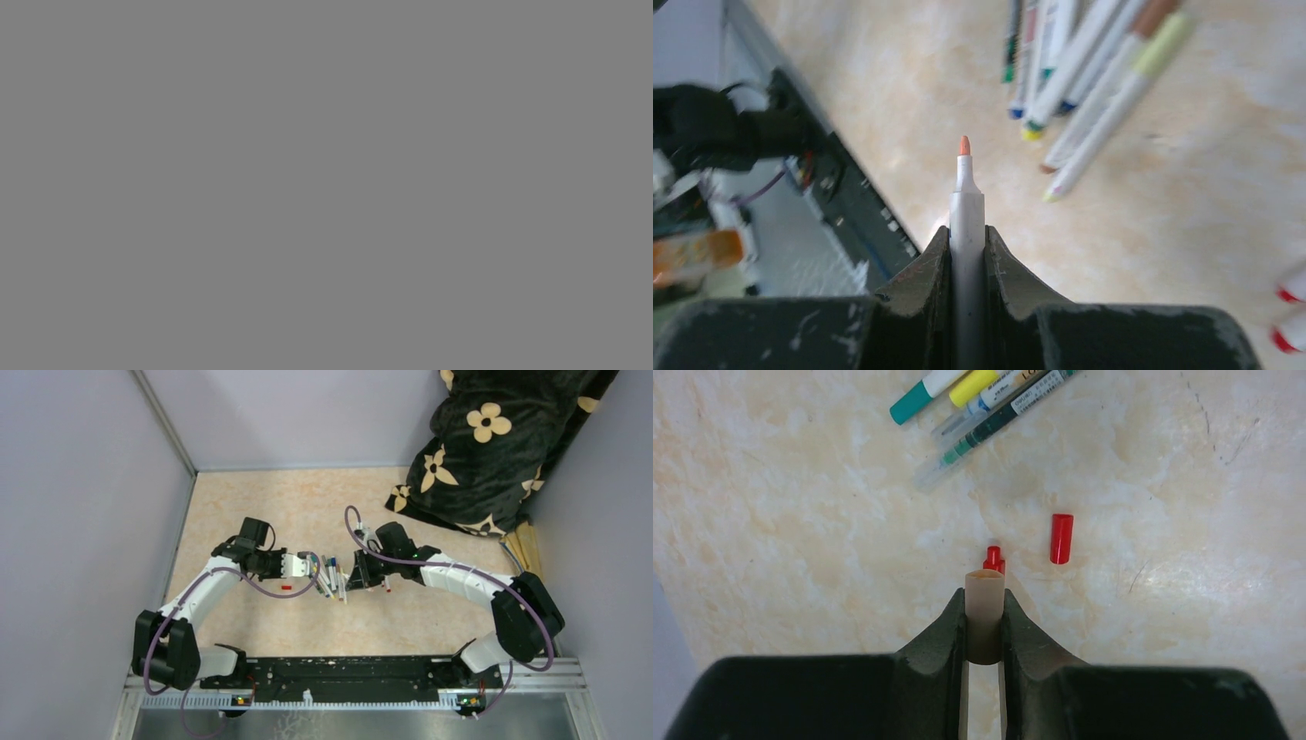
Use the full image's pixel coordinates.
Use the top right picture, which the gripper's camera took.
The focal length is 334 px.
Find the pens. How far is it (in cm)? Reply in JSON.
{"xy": [1073, 69], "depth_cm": 18.5}
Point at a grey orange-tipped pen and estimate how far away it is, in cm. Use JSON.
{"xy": [966, 224], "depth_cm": 11.7}
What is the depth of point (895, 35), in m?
0.298
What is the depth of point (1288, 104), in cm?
14.5
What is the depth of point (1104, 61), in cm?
18.2
